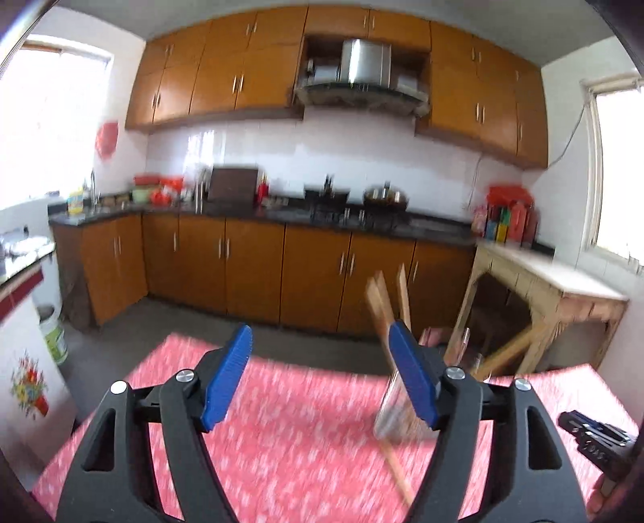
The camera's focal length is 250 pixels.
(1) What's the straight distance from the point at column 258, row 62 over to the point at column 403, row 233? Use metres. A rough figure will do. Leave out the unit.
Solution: 1.5
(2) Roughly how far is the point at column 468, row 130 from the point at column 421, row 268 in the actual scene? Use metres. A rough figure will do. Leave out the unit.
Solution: 1.0
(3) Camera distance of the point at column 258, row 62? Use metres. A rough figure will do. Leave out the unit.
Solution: 1.2
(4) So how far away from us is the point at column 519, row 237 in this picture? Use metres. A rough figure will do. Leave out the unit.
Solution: 1.4
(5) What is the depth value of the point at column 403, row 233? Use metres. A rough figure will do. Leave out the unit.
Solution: 1.3
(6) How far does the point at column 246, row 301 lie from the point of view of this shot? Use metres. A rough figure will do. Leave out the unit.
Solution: 1.5
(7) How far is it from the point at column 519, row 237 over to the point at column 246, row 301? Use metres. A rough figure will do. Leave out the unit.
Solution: 2.0
